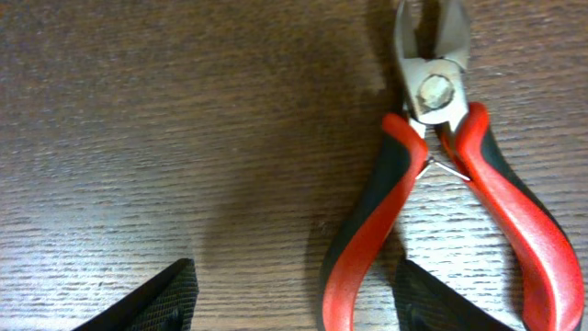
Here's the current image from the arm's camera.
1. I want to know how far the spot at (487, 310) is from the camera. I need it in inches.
3.9 in.
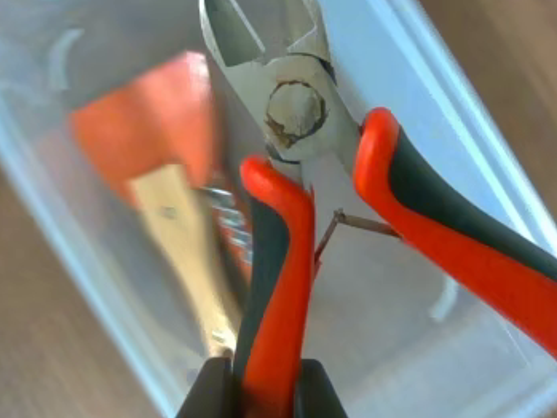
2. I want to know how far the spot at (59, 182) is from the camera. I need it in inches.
12.4 in.
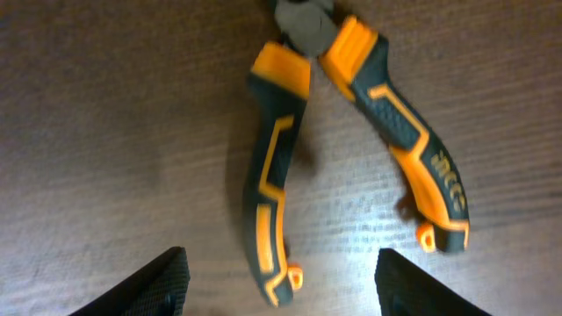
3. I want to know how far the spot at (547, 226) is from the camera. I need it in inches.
5.5 in.
